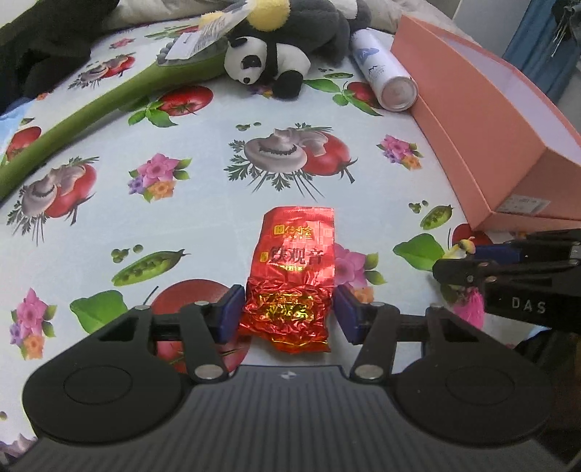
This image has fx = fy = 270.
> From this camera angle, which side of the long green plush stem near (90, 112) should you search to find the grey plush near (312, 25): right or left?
Right
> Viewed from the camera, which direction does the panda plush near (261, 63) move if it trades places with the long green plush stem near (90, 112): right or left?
Left
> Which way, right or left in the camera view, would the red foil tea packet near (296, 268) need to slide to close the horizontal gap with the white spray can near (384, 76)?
Right
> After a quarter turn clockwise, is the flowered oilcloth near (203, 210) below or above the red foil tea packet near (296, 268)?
Above
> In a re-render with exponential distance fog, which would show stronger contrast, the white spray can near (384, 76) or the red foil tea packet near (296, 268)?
The red foil tea packet
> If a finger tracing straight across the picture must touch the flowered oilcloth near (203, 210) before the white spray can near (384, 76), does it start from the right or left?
Left
